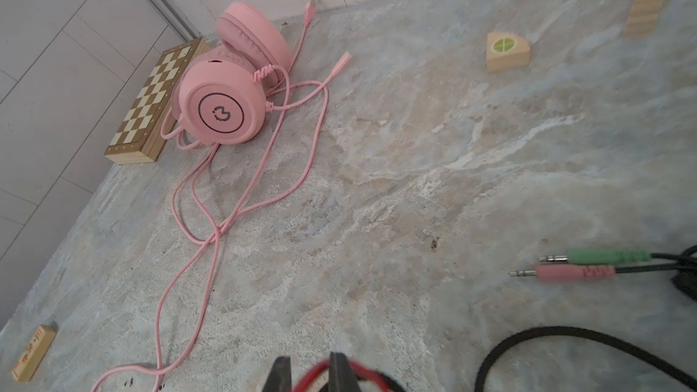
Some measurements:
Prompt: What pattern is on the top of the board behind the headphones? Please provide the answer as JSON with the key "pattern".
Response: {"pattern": "checkered"}

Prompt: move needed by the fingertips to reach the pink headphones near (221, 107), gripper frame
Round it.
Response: left 10 centimetres, up 2 centimetres, forward 30 centimetres

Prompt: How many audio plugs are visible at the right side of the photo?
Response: Two audio plugs

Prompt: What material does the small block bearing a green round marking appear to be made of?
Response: Light-coloured wood

